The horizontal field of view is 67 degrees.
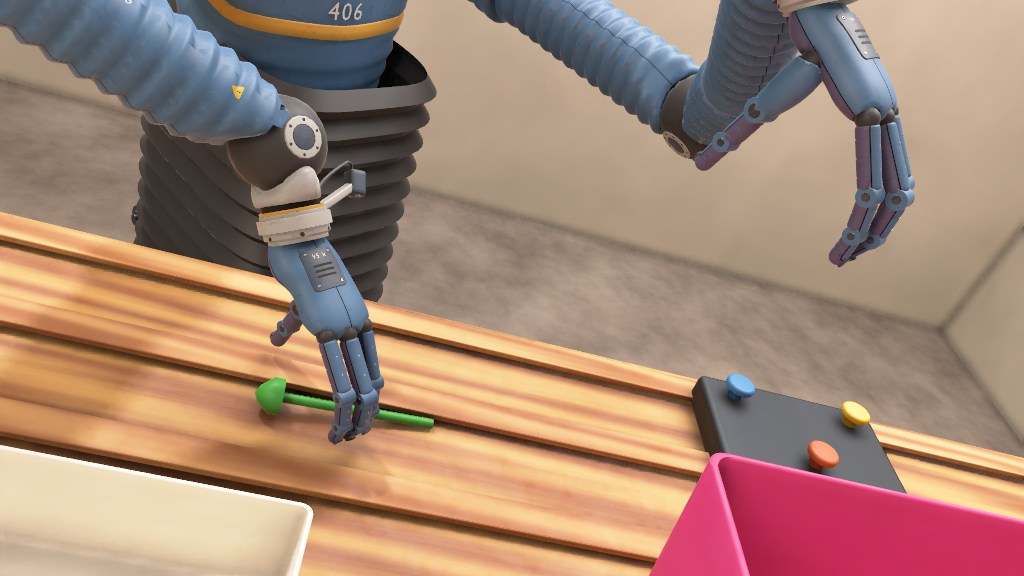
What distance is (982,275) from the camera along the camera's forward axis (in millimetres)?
2953

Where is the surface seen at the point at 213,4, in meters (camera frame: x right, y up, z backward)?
(-0.397, 0.377, -1.033)

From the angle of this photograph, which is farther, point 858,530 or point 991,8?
point 991,8

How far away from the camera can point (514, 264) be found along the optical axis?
2538 mm

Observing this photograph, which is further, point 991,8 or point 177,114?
point 991,8

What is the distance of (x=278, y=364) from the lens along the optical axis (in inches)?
31.63

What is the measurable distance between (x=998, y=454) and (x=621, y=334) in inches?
53.69

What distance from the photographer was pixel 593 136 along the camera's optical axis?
103.06 inches

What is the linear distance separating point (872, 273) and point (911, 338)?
0.301 m

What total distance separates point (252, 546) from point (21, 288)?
422 mm

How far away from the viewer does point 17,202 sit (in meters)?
2.040

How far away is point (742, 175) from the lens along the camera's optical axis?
8.874 ft

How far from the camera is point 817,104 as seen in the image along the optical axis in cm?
255.7

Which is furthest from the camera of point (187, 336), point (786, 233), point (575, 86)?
point (786, 233)

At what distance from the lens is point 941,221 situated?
9.237ft

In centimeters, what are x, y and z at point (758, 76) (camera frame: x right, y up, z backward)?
(25.0, 21.5, -78.8)

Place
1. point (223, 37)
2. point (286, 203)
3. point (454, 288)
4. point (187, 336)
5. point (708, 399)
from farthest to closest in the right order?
point (454, 288), point (223, 37), point (708, 399), point (187, 336), point (286, 203)

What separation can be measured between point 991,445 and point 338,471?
2.534m

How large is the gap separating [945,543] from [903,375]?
240.0 centimetres

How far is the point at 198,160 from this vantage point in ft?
3.791

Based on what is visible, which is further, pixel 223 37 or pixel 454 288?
pixel 454 288

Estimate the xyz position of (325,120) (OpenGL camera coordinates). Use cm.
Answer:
(-25.5, 22.9, -106.2)

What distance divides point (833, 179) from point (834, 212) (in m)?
0.137
